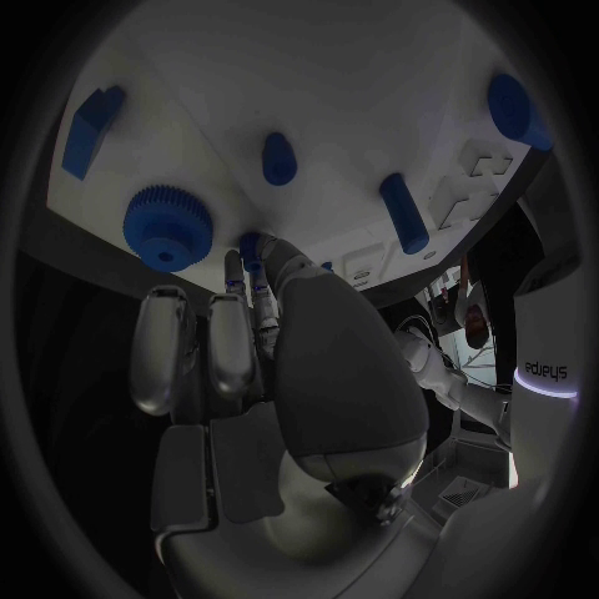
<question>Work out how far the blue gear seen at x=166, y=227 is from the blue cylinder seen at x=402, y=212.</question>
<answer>13.1 cm</answer>
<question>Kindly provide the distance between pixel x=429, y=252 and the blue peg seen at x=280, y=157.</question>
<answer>25.9 cm</answer>
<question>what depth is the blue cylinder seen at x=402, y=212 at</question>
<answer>7.7 cm</answer>
